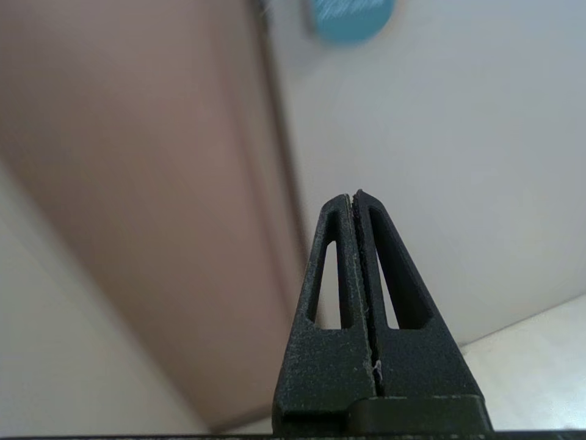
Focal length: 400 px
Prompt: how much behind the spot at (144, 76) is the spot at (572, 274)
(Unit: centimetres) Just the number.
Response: 47.7

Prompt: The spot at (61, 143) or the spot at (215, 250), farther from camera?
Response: spot at (215, 250)

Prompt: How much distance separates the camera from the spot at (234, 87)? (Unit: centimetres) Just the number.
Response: 47.9

